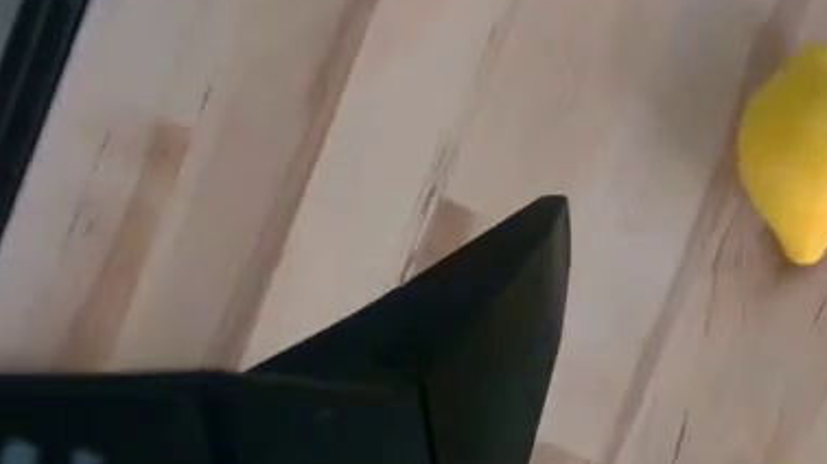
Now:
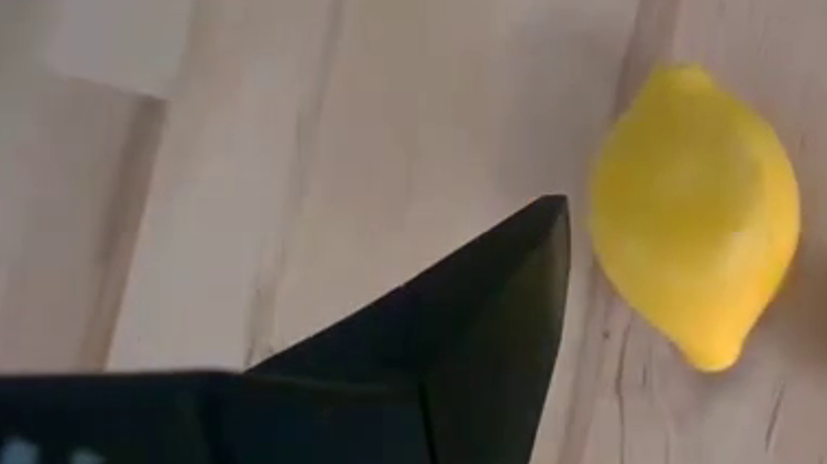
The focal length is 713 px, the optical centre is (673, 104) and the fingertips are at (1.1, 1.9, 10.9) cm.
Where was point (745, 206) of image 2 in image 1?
out of view
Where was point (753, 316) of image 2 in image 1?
out of view
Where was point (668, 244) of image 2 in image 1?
[792, 167]
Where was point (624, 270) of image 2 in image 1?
[756, 179]
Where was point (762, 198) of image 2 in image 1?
out of view
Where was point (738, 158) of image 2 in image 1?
out of view
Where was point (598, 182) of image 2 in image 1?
[751, 114]
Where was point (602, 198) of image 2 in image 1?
[753, 124]
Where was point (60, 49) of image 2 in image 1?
out of view
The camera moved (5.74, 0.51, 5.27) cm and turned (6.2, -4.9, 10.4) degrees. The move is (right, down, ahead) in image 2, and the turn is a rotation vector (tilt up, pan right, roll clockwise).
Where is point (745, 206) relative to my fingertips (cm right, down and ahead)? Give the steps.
In image 1: out of view, so can't triangulate
Depth ≈ 13.1 cm
Right of the camera = (x − centre x) × depth / focal length = (745 − 673) × 13.1 / 713 = 1.3 cm
Down from the camera = (y − centre y) × depth / focal length = (206 − 104) × 13.1 / 713 = 1.9 cm
From the fingertips = (right, down, depth) − fingertips = (1.3, 1.9, 13.1) − (1.1, 1.9, 10.9) = (0.2, 0.0, 2.2) cm
Is that point where the fingertips would close? no
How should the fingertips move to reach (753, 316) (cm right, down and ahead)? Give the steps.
In image 1: out of view, so can't triangulate
Depth ≈ 13.8 cm
Right of the camera = (x − centre x) × depth / focal length = (753 − 673) × 13.8 / 713 = 1.5 cm
Down from the camera = (y − centre y) × depth / focal length = (316 − 104) × 13.8 / 713 = 4.1 cm
From the fingertips = (right, down, depth) − fingertips = (1.5, 4.1, 13.8) − (1.1, 1.9, 10.9) = (0.4, 2.2, 2.9) cm
Is that point where the fingertips would close? no
